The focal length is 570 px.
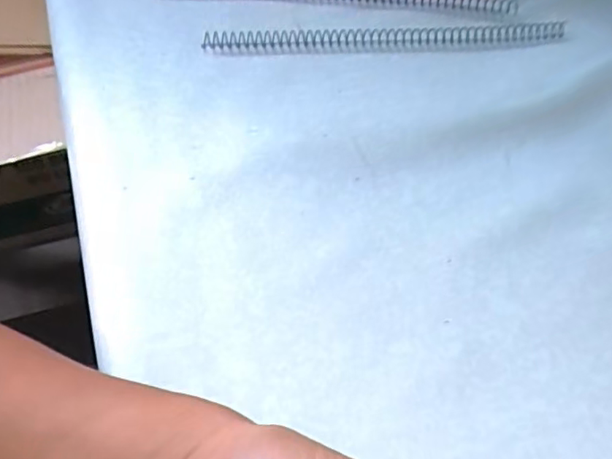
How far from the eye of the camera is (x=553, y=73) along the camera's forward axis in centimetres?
42.5

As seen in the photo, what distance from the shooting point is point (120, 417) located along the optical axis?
0.708ft

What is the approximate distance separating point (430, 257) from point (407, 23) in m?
0.198

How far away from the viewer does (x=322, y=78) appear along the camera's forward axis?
0.404m

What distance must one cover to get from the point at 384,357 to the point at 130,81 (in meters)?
0.258

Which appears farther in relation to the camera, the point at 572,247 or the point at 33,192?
the point at 33,192

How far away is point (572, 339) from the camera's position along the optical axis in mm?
315

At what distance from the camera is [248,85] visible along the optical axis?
0.395m

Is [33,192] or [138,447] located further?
[33,192]

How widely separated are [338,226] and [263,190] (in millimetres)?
53

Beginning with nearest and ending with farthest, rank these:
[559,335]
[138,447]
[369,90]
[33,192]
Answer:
[138,447] < [559,335] < [369,90] < [33,192]

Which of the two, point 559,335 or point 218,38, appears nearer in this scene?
point 559,335

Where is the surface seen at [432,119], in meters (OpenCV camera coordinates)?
(0.087, -0.076, 0.390)

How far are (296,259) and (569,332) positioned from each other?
158 millimetres

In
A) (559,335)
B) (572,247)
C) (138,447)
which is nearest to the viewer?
(138,447)

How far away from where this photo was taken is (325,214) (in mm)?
347

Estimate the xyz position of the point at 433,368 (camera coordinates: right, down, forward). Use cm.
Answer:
(6.8, 7.4, 30.1)

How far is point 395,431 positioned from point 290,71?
25.4cm

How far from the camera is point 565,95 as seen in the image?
417 mm

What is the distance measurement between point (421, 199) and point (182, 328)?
16.5 cm

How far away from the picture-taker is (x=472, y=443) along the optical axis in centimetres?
28.4

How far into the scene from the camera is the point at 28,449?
211 millimetres

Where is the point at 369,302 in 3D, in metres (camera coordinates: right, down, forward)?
(0.036, 0.041, 0.319)
